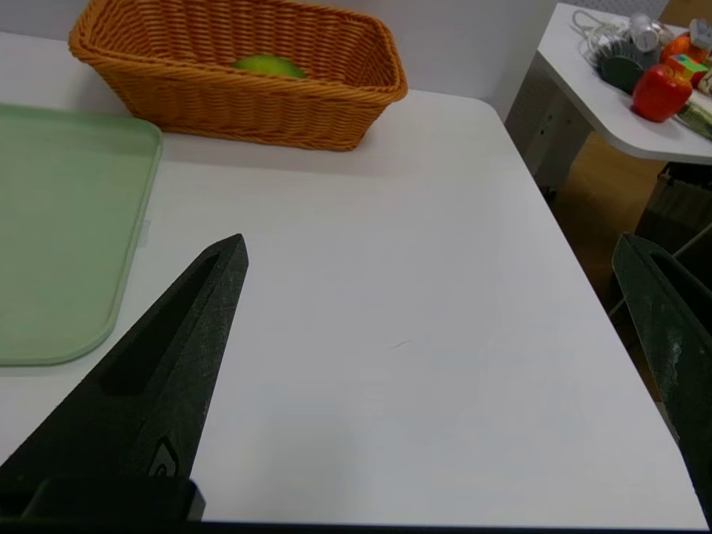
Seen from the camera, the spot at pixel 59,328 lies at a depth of 32 centimeters.
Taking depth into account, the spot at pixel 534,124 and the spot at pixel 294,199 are 76 centimeters apart.
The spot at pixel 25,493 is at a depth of 6 centimeters.
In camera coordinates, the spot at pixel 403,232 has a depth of 45 centimeters.
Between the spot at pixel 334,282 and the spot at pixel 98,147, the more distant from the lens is the spot at pixel 98,147.
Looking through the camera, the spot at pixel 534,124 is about 101 centimeters away.
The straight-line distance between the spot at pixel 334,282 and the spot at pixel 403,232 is 9 centimeters.
